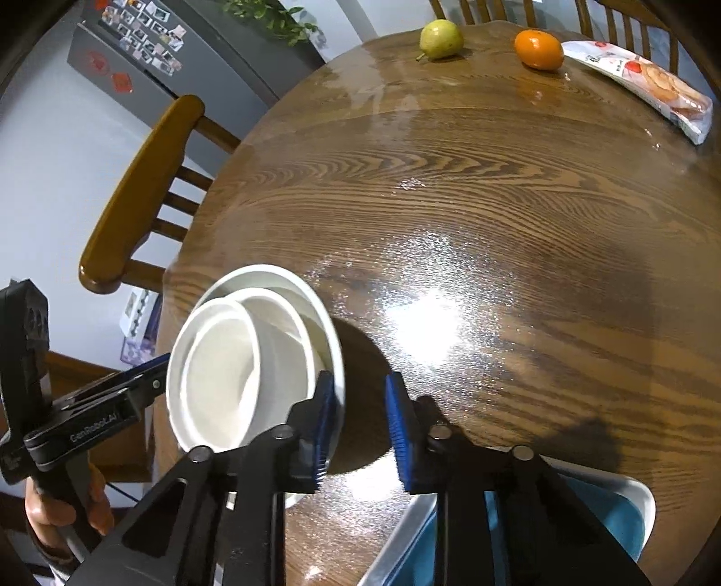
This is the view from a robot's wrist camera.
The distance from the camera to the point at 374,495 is 5 in.
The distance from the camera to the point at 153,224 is 14 in.
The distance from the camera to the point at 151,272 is 13 in.
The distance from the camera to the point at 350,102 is 11 in.
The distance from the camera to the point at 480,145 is 7 in.
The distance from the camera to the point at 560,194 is 6 in.
